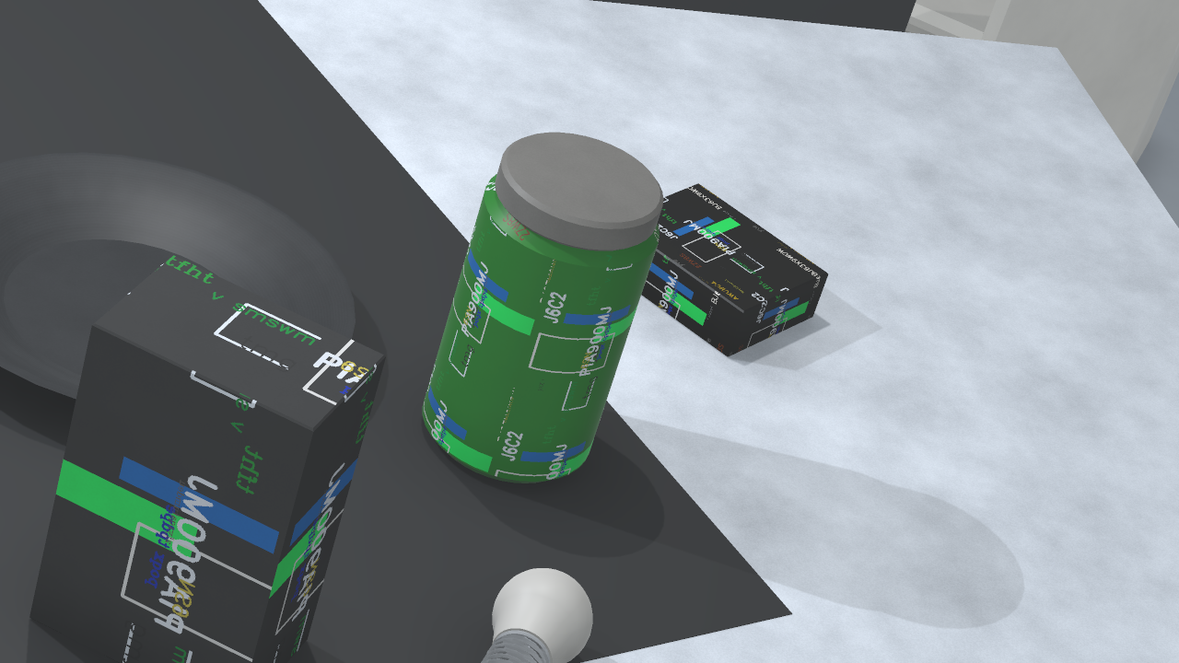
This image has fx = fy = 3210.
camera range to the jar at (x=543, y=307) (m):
1.4
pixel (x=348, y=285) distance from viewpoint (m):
1.5
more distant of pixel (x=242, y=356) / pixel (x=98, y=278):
pixel (x=98, y=278)
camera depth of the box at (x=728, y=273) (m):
1.6
